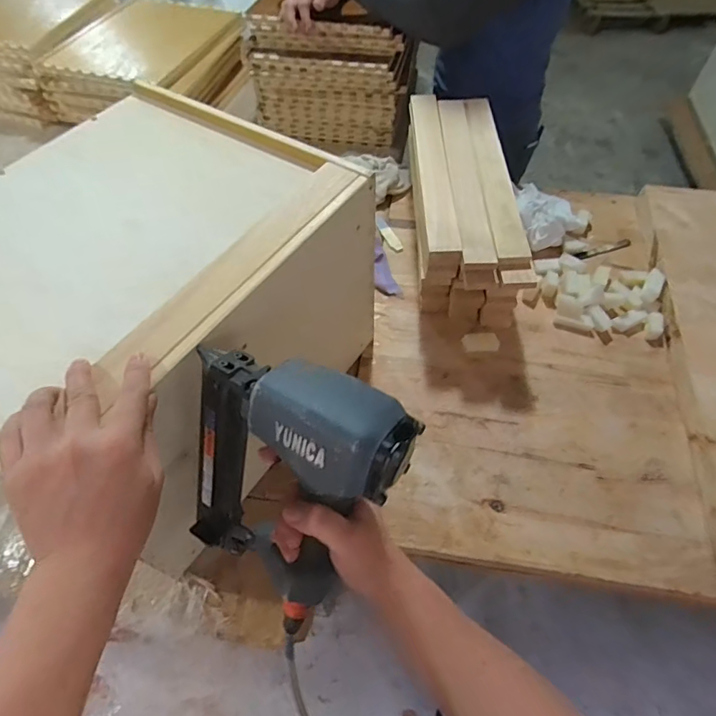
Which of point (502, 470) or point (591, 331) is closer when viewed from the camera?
point (502, 470)

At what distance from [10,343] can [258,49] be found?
2.479ft

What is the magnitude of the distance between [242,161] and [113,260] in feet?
0.54

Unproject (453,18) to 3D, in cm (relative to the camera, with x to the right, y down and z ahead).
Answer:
(17.4, -61.6, 87.9)

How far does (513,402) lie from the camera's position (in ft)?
2.10

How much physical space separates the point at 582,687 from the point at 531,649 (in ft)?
0.44

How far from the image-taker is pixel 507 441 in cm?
61.1

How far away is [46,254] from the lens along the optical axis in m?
0.43

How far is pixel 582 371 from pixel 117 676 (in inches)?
46.86

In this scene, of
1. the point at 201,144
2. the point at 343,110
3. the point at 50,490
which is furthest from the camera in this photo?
the point at 343,110

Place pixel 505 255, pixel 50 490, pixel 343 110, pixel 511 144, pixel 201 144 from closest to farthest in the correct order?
1. pixel 50 490
2. pixel 201 144
3. pixel 505 255
4. pixel 343 110
5. pixel 511 144

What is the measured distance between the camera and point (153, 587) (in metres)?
0.52

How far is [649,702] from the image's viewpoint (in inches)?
44.18

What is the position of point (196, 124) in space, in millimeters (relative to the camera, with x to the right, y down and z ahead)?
(-177, -256, 532)

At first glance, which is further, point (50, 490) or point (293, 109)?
point (293, 109)

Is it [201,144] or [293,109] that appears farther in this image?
[293,109]

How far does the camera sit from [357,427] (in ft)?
0.96

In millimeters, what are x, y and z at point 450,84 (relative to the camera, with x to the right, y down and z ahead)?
(192, -571, 1009)

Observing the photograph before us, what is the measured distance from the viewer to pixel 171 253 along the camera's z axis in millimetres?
432

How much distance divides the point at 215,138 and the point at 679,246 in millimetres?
706

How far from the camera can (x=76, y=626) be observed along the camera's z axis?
0.846 feet

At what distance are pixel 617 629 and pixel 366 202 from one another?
1254 mm

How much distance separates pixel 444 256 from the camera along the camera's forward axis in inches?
23.65
